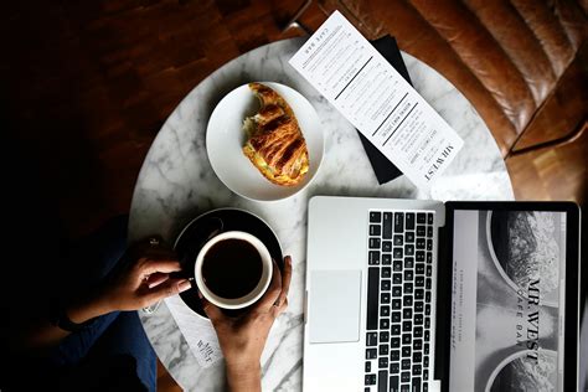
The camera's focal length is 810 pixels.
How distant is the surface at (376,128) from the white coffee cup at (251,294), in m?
0.34
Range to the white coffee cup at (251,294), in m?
1.18
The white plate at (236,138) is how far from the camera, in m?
1.24
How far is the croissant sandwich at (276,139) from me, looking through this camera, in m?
1.22
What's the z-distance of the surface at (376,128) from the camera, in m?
1.30
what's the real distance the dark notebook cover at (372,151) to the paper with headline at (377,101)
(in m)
0.08
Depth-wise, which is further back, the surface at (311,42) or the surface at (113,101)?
surface at (113,101)
